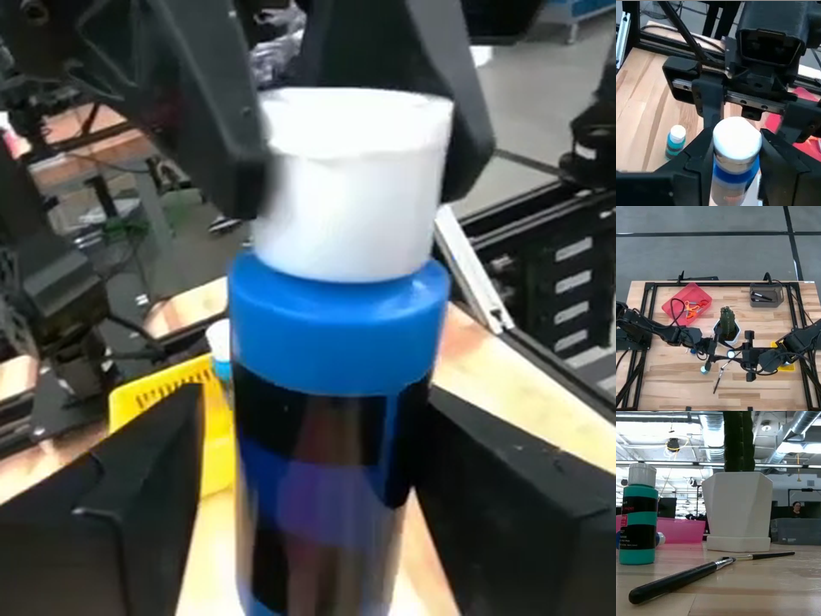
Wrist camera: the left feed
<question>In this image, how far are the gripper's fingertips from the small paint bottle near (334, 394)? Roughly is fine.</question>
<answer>3 cm away.</answer>
